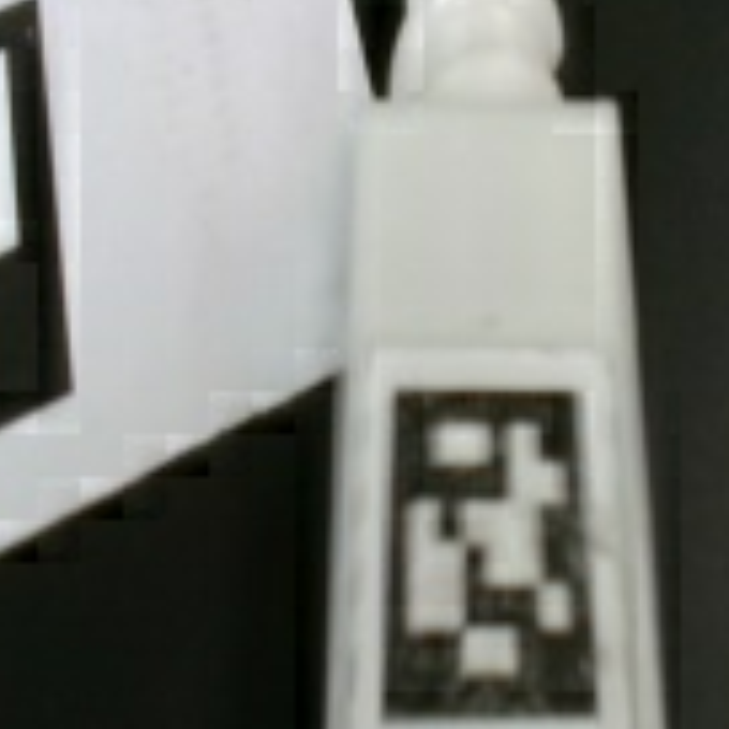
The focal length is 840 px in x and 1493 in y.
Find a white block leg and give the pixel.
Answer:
[495, 329]

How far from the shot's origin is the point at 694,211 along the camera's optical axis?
126 millimetres

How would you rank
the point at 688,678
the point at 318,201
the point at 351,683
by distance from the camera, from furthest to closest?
the point at 318,201, the point at 688,678, the point at 351,683

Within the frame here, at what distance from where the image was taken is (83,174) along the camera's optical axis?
136mm

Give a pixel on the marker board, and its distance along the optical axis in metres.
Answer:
(40, 222), 0.134 metres

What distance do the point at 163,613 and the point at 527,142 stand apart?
0.06m

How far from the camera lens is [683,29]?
0.449 ft

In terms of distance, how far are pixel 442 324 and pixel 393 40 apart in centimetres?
6.8

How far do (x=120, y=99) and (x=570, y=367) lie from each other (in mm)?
89

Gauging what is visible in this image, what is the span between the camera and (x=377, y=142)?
86mm

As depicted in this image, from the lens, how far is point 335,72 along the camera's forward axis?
139 mm

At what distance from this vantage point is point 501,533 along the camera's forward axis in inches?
2.96

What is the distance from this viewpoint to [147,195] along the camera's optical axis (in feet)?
0.44

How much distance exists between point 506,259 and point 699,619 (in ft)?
0.15

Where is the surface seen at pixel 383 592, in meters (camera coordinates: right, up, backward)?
(0.002, -0.011, -0.072)

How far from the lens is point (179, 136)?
0.450 feet

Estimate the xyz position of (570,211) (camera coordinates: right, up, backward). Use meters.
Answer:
(0.020, 0.008, -0.082)

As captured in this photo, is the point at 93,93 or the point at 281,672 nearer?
the point at 281,672
